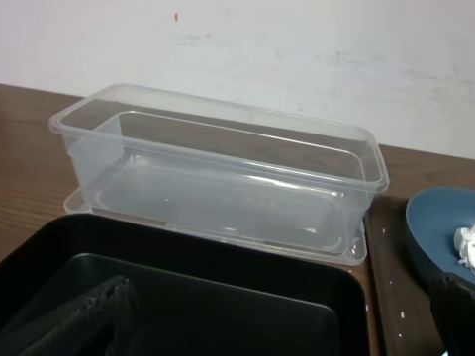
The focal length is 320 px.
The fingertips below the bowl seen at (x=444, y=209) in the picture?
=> Yes.
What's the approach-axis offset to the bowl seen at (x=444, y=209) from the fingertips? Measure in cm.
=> 27.1 centimetres.
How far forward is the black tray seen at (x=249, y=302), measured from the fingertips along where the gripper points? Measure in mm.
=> 133 millimetres.
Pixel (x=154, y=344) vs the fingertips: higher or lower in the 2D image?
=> Lower.
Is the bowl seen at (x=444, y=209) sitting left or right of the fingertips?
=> Right.
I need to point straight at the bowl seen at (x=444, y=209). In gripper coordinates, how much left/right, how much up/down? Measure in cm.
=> Right by 20.3 centimetres, then down by 13.7 centimetres.
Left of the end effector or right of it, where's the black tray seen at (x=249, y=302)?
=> Left.
